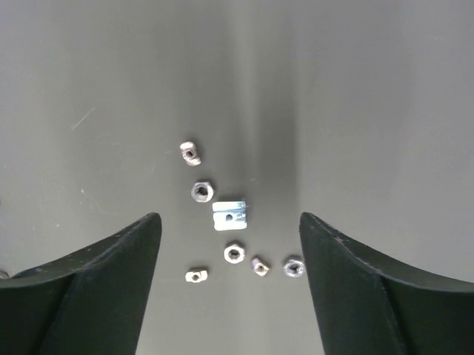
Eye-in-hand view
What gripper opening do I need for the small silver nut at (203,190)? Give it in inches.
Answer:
about 0.6 inches
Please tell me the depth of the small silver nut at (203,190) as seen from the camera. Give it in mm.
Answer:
about 189 millimeters
